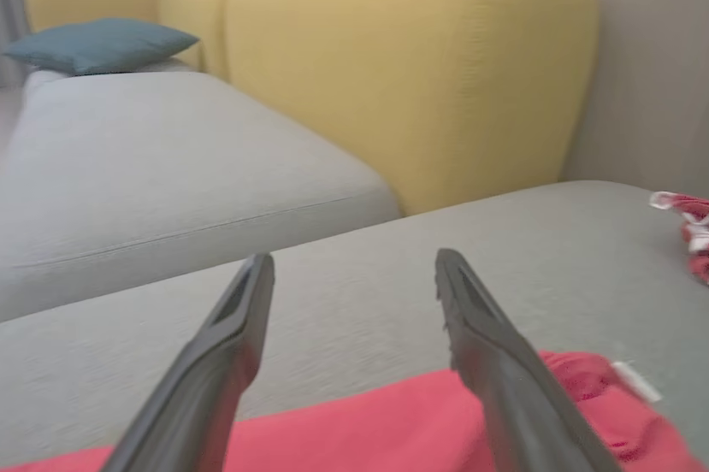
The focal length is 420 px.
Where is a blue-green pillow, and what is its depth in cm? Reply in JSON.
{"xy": [107, 45], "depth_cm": 133.9}
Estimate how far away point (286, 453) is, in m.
0.163
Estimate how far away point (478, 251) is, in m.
0.388
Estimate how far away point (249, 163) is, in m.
0.624
